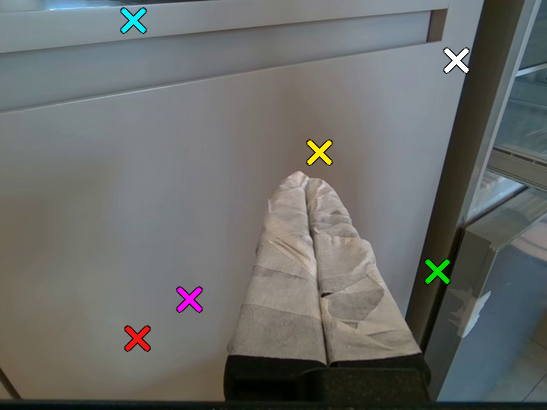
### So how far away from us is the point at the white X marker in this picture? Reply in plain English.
The camera is 43.1 cm from the point at the white X marker.

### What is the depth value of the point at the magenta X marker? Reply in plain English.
It's about 34.2 cm away.

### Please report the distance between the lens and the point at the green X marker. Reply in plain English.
Around 64.1 cm.

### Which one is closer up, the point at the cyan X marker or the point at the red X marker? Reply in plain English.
The point at the cyan X marker, it seems.

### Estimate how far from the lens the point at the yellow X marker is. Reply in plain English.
Roughly 35.9 cm from the viewpoint.

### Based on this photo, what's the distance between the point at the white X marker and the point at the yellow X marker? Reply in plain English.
roughly 21.6 cm

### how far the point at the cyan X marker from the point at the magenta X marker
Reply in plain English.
Just about 23.1 cm.

